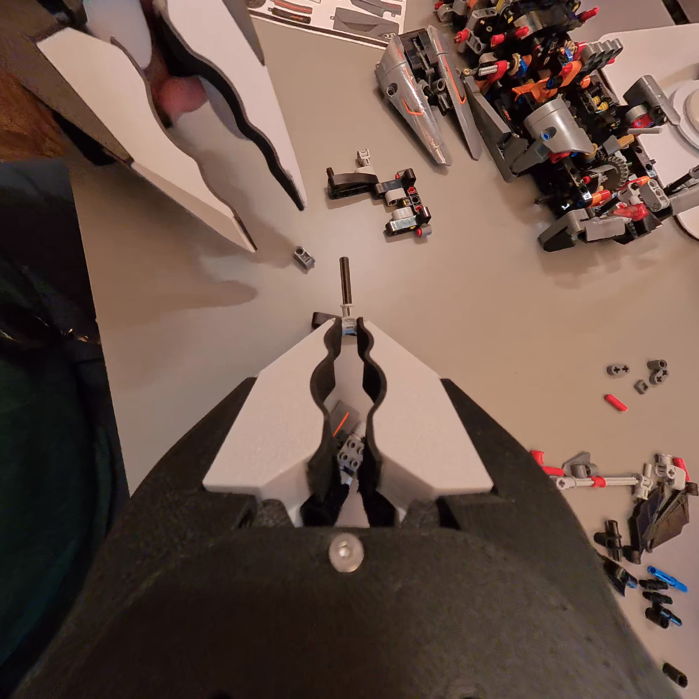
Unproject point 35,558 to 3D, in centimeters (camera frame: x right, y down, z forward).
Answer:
(-17.3, 11.5, 16.2)

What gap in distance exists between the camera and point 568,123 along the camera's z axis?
201 millimetres

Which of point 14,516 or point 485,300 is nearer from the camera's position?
point 14,516

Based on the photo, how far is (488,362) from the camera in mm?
212

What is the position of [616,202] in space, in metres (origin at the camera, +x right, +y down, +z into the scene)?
(0.183, -0.101, 0.201)

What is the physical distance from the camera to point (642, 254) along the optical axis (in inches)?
9.69

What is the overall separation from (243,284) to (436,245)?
0.146 m

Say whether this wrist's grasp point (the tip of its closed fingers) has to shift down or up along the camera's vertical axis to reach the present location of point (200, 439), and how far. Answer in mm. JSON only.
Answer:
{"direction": "down", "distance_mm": 37}

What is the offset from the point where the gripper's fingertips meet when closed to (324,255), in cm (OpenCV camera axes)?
(-1.8, -5.4, 6.1)

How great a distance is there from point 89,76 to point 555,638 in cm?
21.1

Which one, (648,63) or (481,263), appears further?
(648,63)

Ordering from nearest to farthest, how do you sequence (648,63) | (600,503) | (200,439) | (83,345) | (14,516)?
1. (200,439)
2. (14,516)
3. (600,503)
4. (83,345)
5. (648,63)

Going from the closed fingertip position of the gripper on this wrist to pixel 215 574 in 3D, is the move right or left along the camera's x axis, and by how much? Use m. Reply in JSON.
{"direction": "left", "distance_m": 0.022}

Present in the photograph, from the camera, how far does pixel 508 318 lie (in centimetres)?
22.1

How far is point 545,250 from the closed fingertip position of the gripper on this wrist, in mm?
184

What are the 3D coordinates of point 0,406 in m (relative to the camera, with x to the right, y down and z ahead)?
(-0.180, 0.029, 0.152)

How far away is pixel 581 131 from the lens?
200mm

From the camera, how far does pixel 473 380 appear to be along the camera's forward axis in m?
0.209

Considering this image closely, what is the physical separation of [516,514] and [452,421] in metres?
0.025

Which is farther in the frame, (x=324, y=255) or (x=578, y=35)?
(x=578, y=35)

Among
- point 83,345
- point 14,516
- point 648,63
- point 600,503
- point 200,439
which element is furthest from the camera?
point 648,63

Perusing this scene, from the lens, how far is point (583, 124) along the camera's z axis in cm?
22.8

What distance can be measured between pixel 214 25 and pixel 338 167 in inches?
4.41

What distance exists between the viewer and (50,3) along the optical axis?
110mm

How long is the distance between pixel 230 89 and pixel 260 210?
0.258 feet

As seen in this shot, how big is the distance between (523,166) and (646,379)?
18.8 cm

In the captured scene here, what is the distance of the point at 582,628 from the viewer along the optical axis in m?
0.042
